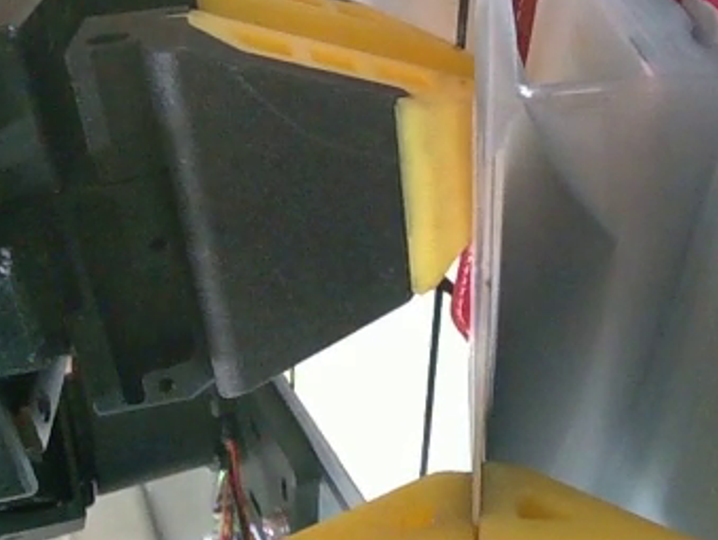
In camera coordinates, the point at (195, 34) has a depth of 123 mm.
In terms of distance to the camera, between the point at (119, 445) and the point at (183, 37) the larger belongs to the point at (119, 445).
The point at (49, 236) appears at a camera distance of 126 mm.
